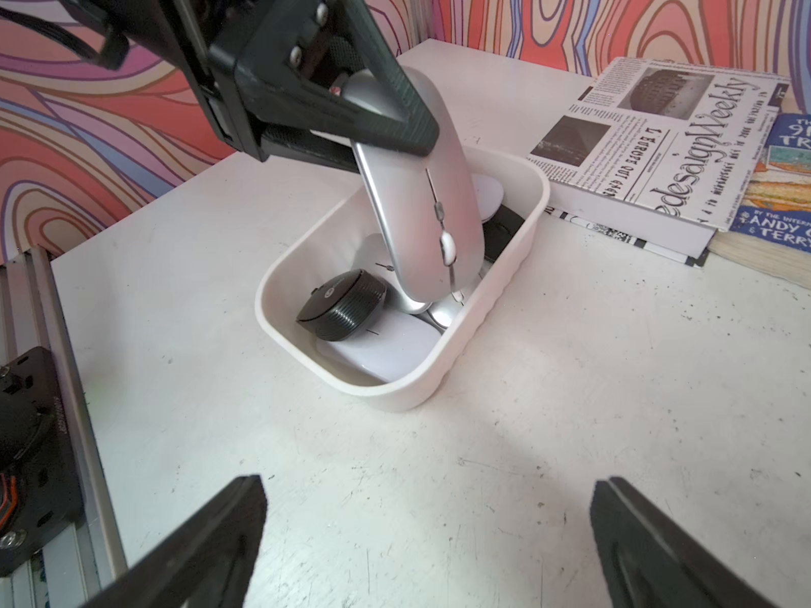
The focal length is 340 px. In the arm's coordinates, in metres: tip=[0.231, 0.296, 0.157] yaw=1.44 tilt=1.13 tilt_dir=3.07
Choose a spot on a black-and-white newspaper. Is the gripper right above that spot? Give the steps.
Black-and-white newspaper: pixel (659, 138)
Where the gripper would land: (463, 548)
Error right in the picture ≈ 0.213 m
Error up in the picture ≈ 0.314 m
Picture right, in the arm's axes = (cos(yaw), sin(yaw)) = (cos(1.44), sin(1.44)) = (0.130, 0.991)
Picture up, in the arm's axes = (-sin(yaw), cos(yaw)) = (-0.991, 0.130)
Move = error right · picture right + error up · picture up = 0.213 · (0.130, 0.991) + 0.314 · (-0.991, 0.130) = (-0.283, 0.252) m
Target = tip + move = (0.231, 0.296) + (-0.283, 0.252) = (-0.052, 0.548) m
Distance to move = √((-0.283)² + 0.252²) = 0.379 m
Lined up (within 0.02 m)? 0.379 ≥ 0.02, so no
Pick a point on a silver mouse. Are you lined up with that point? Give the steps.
Silver mouse: pixel (422, 191)
Where the gripper would land: (463, 548)
Error right in the picture ≈ -0.008 m
Error up in the picture ≈ 0.130 m
Picture right, in the arm's axes = (cos(yaw), sin(yaw)) = (cos(1.44), sin(1.44)) = (0.130, 0.991)
Picture up, in the arm's axes = (-sin(yaw), cos(yaw)) = (-0.991, 0.130)
Move = error right · picture right + error up · picture up = -0.008 · (0.130, 0.991) + 0.130 · (-0.991, 0.130) = (-0.130, 0.009) m
Target = tip + move = (0.231, 0.296) + (-0.130, 0.009) = (0.101, 0.305) m
Distance to move = √((-0.130)² + 0.009²) = 0.130 m
Lined up (within 0.02 m)? 0.130 ≥ 0.02, so no
